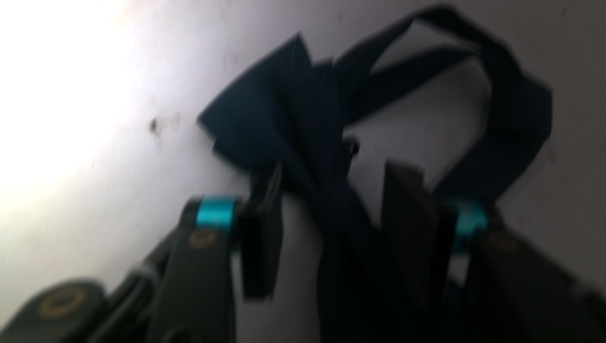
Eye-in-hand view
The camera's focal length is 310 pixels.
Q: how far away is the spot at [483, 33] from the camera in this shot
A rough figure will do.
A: 12 centimetres.
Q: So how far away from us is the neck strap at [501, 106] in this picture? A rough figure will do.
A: 12 centimetres.
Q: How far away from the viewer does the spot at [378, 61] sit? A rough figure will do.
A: 13 centimetres.
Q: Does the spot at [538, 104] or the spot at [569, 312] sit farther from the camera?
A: The spot at [538, 104].
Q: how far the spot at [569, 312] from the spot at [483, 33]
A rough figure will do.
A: 11 centimetres.
